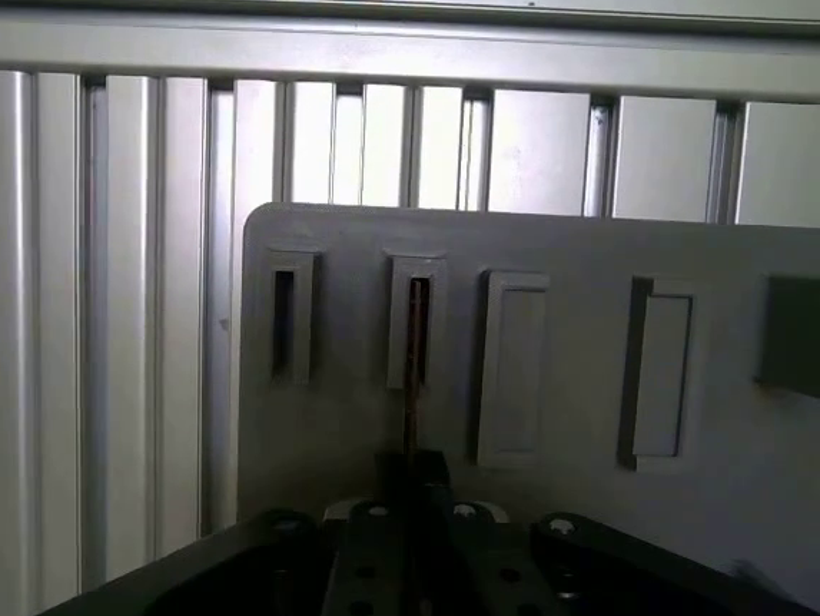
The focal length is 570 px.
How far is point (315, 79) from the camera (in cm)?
17.5
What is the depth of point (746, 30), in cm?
17.4
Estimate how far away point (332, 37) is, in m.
0.173
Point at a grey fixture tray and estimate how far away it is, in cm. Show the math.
Location: (593, 357)
Edge pixels: (527, 520), (542, 217)
Size in the image = √((542 − 527)² + (520 − 217)²) = 303 px
Physical size ≈ 9.5 cm
Distance = focal length × physical size ÷ size in the image = 570 × 9.5 ÷ 303 = 17.9 cm
